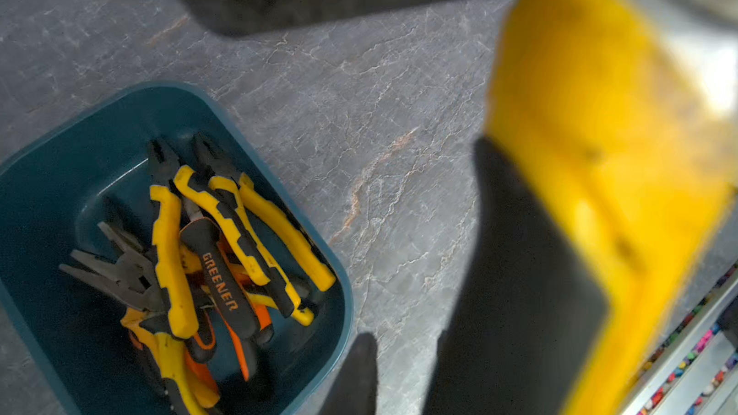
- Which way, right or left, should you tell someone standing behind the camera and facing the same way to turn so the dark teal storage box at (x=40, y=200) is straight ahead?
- Left.
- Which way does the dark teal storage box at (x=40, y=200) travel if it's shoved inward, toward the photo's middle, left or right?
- Right.
